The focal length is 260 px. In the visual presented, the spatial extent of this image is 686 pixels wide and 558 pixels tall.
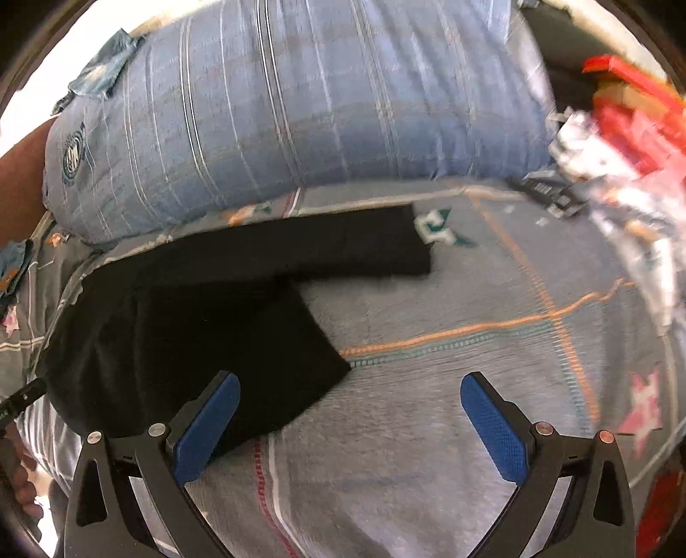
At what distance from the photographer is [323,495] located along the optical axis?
0.116 metres

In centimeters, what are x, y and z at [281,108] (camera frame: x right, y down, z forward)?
(-10.0, -27.2, 31.0)

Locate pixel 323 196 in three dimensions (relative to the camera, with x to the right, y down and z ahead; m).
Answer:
(-0.034, -0.133, 0.347)

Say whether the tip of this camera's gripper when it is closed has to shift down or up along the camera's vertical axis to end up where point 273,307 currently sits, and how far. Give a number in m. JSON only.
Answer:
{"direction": "up", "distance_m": 0.025}

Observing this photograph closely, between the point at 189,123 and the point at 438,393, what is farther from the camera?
the point at 189,123

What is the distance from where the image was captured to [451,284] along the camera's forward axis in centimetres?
20.1

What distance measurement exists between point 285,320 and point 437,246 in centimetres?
15.1

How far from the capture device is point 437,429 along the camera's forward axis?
0.134 metres

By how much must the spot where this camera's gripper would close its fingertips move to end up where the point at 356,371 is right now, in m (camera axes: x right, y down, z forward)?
(0.004, 0.014, 0.035)

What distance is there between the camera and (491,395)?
0.083 meters

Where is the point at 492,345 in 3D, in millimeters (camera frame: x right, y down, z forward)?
(100, 37, 162)

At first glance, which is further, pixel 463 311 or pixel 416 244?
pixel 416 244

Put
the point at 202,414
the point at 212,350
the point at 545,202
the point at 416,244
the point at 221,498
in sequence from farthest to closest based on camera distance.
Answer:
1. the point at 545,202
2. the point at 416,244
3. the point at 212,350
4. the point at 221,498
5. the point at 202,414

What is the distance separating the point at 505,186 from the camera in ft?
1.049

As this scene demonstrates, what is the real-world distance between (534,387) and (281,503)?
176 mm

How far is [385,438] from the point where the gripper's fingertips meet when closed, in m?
0.052

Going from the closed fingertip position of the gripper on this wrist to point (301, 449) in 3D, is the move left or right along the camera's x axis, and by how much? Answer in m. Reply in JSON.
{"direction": "left", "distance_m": 0.029}

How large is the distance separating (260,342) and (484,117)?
1.425 feet

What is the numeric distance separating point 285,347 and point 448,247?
6.58 inches

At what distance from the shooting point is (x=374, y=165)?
36.4 centimetres

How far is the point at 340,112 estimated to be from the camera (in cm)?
31.5

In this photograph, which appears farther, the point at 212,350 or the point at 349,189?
the point at 349,189

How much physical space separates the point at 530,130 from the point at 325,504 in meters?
0.547

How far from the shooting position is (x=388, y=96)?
29.8 cm

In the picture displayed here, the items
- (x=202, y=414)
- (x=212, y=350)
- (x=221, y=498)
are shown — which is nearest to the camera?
(x=202, y=414)

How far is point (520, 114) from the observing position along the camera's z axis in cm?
29.1

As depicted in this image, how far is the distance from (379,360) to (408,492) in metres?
0.087
